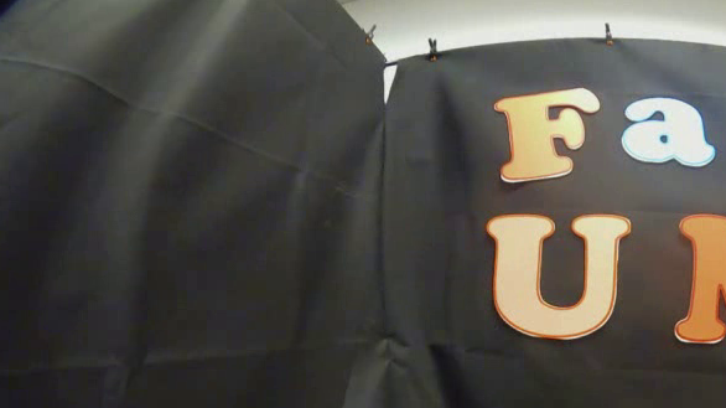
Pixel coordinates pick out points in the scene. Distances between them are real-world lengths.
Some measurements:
The direct distance between the spot at pixel [170, 182] and the spot at pixel [626, 351] works out to 93cm.
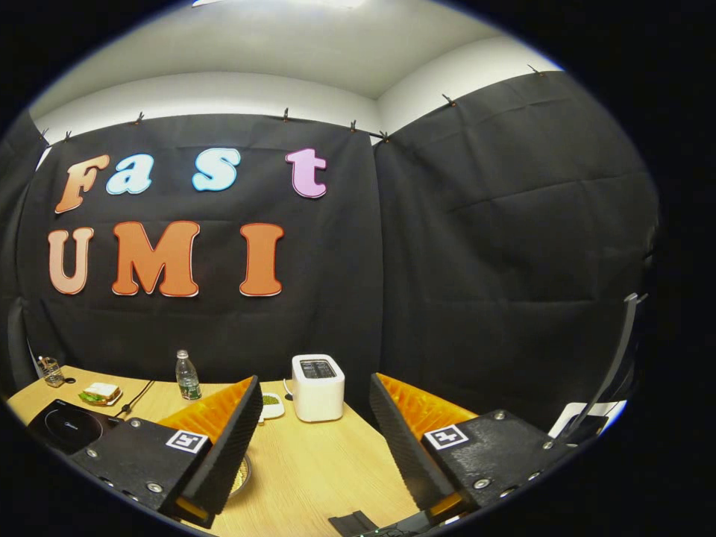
The direct distance between the spot at pixel [166, 246] and the spot at pixel [288, 437] works out to 79cm.
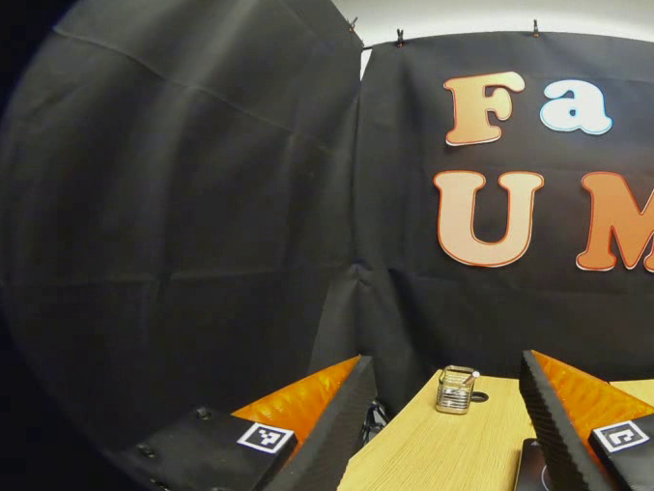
The direct distance between the spot at pixel [370, 29] and the spot at pixel [401, 105] works out to 73cm.
